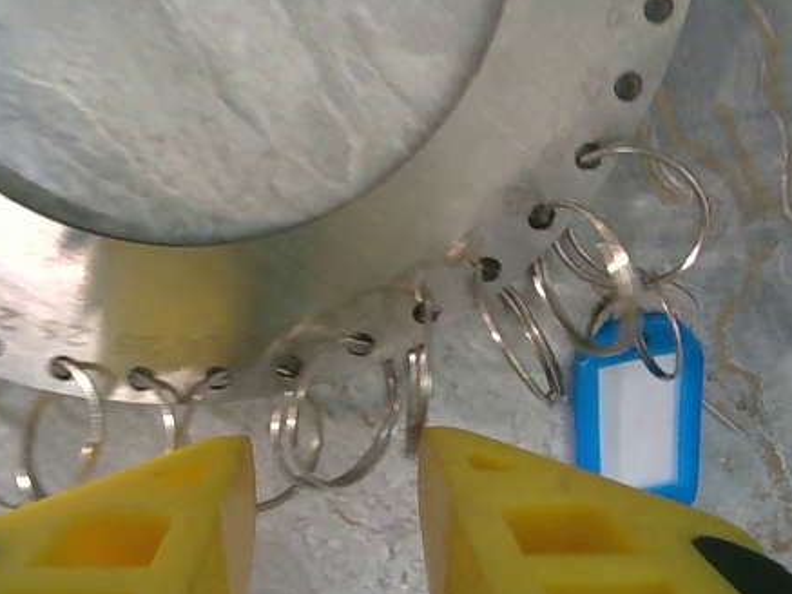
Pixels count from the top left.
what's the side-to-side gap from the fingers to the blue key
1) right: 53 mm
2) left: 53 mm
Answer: 1)
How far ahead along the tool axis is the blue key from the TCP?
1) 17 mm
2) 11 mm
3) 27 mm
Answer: 3)
